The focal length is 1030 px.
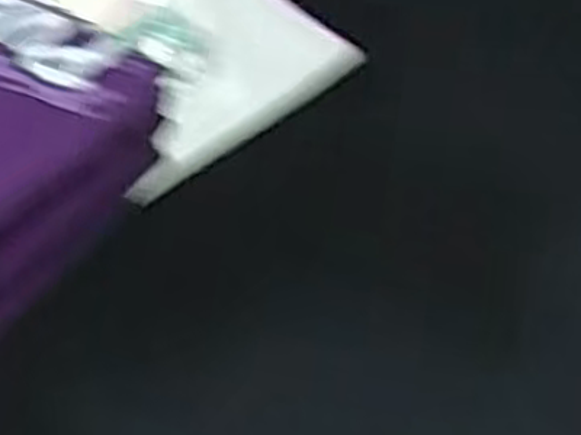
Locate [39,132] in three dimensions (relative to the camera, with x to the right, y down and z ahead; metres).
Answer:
(-0.178, -0.060, 0.718)

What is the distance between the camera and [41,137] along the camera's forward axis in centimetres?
71.8

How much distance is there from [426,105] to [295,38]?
13.0cm

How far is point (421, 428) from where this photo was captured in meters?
0.907

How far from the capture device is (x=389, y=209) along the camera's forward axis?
3.075 feet

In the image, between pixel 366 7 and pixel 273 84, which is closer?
pixel 273 84

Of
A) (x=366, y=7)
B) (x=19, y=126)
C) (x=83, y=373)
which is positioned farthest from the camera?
(x=366, y=7)

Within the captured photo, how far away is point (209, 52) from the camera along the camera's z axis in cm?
90.7

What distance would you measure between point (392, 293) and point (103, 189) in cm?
33.2

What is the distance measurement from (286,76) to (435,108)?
5.50 inches

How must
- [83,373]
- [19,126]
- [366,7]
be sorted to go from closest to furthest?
[19,126]
[83,373]
[366,7]

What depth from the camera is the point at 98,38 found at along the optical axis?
75.7 centimetres

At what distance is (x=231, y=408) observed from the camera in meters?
0.897

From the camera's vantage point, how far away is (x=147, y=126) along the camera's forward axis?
0.781 meters

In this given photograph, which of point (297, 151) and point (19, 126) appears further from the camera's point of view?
point (297, 151)

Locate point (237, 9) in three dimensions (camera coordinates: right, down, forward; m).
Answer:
(-0.047, -0.188, 0.924)

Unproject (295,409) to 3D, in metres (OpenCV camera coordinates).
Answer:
(0.003, 0.162, 0.899)

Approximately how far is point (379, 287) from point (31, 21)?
0.414 meters

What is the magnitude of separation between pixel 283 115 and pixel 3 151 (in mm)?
283

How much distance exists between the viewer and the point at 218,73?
35.30 inches

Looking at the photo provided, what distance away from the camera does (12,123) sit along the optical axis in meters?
0.710

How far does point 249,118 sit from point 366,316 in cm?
22.5
